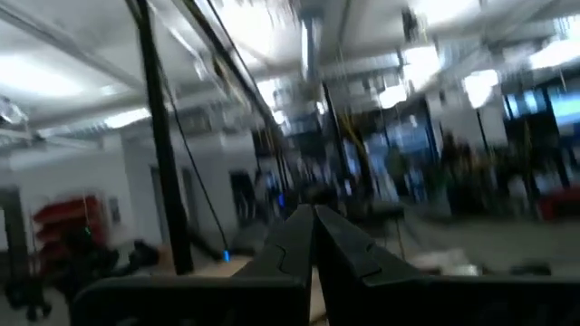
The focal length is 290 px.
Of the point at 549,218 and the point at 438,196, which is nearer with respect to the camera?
the point at 549,218

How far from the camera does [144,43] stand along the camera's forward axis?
742 millimetres

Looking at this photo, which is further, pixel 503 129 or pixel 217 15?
pixel 503 129

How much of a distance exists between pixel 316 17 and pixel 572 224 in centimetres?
394.2

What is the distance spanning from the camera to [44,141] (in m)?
4.139

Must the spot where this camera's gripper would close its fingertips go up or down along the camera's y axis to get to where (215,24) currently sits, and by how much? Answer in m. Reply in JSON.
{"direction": "up", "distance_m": 1.465}

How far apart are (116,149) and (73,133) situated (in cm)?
58.8

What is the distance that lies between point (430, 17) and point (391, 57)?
74.0cm

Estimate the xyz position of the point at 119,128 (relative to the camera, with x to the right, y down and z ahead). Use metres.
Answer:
(-2.583, -0.575, 4.508)

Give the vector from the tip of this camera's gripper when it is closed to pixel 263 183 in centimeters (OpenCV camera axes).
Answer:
(-39.9, 27.4, 471.0)

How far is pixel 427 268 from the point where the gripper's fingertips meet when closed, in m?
0.805

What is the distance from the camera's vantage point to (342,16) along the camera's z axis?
3.300 meters

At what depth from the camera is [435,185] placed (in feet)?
16.223

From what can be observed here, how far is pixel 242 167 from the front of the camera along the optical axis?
490.0 cm

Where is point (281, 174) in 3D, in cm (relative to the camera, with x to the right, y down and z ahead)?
(-9.1, 14.2, 474.6)

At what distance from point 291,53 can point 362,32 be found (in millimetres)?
930

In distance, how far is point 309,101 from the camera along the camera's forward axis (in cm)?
464.0

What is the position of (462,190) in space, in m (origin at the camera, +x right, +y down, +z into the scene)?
(2.858, 0.410, 4.764)

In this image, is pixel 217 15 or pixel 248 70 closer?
pixel 217 15

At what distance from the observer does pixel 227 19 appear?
3.034 m

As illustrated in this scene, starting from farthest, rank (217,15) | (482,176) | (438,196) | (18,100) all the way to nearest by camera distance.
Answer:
(438,196) → (482,176) → (18,100) → (217,15)

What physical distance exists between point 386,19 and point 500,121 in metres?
2.543

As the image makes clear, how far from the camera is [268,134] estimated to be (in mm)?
4827

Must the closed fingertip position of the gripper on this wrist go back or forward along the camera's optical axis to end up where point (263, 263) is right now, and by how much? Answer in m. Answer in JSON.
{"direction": "back", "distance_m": 0.046}

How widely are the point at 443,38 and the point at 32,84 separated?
520.9cm

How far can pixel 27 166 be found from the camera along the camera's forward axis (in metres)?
4.061

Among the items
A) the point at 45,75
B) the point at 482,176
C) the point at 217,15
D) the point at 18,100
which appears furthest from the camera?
the point at 482,176
